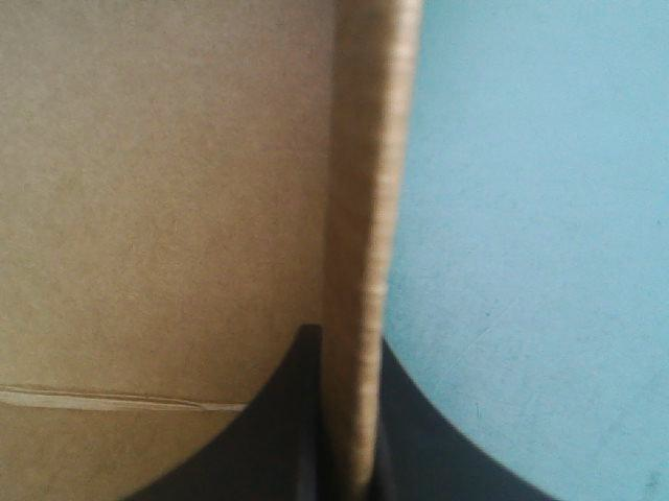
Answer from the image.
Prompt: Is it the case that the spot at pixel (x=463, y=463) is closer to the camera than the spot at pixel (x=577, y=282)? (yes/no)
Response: Yes

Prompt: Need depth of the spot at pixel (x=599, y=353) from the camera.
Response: 29.6 cm

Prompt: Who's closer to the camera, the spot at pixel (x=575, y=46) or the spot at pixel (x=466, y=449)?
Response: The spot at pixel (x=466, y=449)

